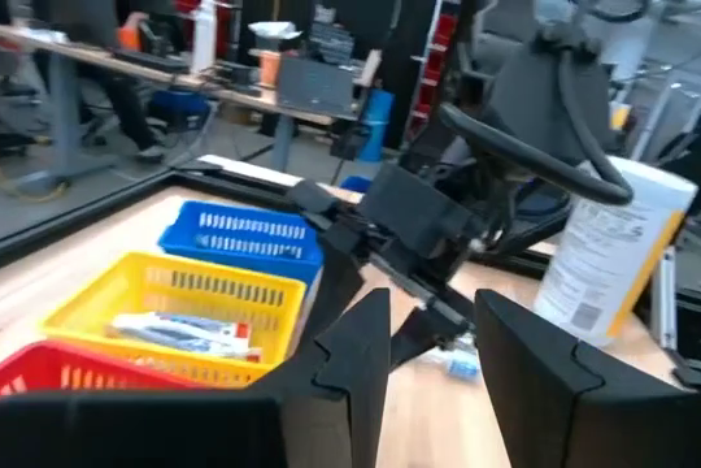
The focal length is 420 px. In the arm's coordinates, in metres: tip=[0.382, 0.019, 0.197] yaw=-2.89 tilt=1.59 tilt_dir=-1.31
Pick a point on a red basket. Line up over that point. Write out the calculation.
Red basket: pixel (51, 365)
Spot straight below the gripper: below the picture
Gap right in the picture ≈ -0.183 m
Gap up in the picture ≈ 0.109 m
Picture right, in the arm's axes = (cos(yaw), sin(yaw)) = (cos(-2.89), sin(-2.89)) = (-0.969, -0.249)
Picture up, in the arm's axes = (-sin(yaw), cos(yaw)) = (0.249, -0.969)
Move = gap right × picture right + gap up × picture up = -0.183 × (-0.969, -0.249) + 0.109 × (0.249, -0.969) = (0.204, -0.060) m
Goal = tip + move = (0.382, 0.019) + (0.204, -0.060) = (0.586, -0.041) m
Distance to move = √(0.204² + (-0.060)²) = 0.213 m
Lined up before moving (within 0.02 m)? 0.213 ≥ 0.02, so no
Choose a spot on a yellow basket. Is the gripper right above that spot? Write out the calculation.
Yellow basket: pixel (175, 285)
Spot straight below the gripper: below the picture
Gap right in the picture ≈ -0.173 m
Gap up in the picture ≈ 0.235 m
Picture right, in the arm's axes = (cos(yaw), sin(yaw)) = (cos(-2.89), sin(-2.89)) = (-0.969, -0.249)
Picture up, in the arm's axes = (-sin(yaw), cos(yaw)) = (0.249, -0.969)
Move = gap right × picture right + gap up × picture up = -0.173 × (-0.969, -0.249) + 0.235 × (0.249, -0.969) = (0.226, -0.185) m
Goal = tip + move = (0.382, 0.019) + (0.226, -0.185) = (0.608, -0.166) m
Distance to move = √(0.226² + (-0.185)²) = 0.292 m
Lined up (within 0.02 m)? 0.292 ≥ 0.02, so no
